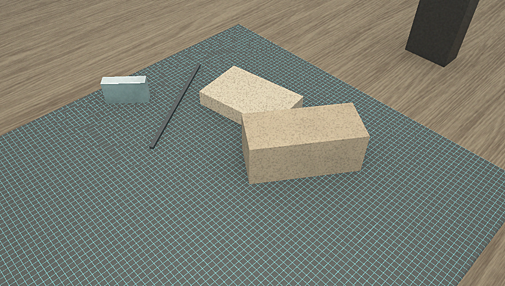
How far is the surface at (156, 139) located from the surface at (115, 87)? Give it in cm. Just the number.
14.8
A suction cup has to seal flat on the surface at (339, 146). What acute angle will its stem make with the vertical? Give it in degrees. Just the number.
90
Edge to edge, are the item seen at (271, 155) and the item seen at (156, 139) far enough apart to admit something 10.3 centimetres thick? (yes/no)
Yes.
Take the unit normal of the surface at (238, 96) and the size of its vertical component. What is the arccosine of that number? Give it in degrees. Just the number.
0
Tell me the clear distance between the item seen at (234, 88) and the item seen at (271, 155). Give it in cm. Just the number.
1.3
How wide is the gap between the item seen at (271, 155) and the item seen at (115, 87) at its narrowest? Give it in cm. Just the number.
23.2
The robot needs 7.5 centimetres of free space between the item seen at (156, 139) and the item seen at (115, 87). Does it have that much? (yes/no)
No.
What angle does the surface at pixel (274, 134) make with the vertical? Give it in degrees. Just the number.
90
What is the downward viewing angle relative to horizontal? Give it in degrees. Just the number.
45
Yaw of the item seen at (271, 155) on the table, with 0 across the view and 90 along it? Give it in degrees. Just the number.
9
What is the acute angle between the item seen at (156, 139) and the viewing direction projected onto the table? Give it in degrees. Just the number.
13
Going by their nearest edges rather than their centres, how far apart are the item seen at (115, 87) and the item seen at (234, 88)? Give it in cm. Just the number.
10.6
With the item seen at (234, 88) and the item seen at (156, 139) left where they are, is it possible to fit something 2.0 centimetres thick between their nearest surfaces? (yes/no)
Yes.
